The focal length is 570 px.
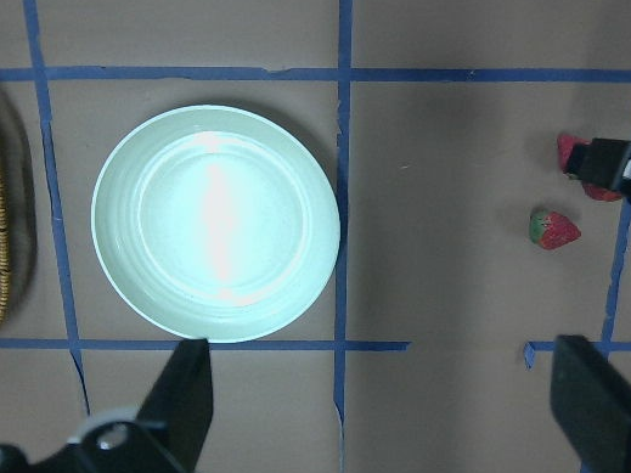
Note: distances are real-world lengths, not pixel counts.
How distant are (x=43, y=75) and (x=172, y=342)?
24.5 centimetres

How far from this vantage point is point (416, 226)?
0.475 meters

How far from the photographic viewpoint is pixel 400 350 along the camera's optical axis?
51.3 centimetres

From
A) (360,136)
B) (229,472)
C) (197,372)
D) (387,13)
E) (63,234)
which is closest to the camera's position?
(197,372)

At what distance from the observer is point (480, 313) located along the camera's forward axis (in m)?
0.499

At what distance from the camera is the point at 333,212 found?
45.3 cm

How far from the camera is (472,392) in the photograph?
52.4 centimetres

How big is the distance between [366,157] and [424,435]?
10.74 inches

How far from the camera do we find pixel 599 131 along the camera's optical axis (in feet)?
1.458

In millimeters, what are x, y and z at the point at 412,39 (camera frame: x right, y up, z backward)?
(74, 151, -427)

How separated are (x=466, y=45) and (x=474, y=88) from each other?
33 mm

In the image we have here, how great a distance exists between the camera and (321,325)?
507 mm

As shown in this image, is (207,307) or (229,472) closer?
(207,307)

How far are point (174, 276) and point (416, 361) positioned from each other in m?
0.227

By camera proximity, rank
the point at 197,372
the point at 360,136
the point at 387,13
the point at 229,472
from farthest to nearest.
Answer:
the point at 229,472 > the point at 360,136 > the point at 387,13 > the point at 197,372

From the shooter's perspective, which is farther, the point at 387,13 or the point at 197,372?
the point at 387,13

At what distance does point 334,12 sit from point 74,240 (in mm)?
285

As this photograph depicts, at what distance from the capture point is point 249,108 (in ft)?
1.473

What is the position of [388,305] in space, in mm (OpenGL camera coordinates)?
(64, -61, -499)

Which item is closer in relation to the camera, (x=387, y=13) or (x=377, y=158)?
(x=387, y=13)

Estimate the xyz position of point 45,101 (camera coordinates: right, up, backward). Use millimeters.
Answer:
(-213, 107, -453)

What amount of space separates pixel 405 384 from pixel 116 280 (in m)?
0.269

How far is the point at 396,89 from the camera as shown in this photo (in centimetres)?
44.0
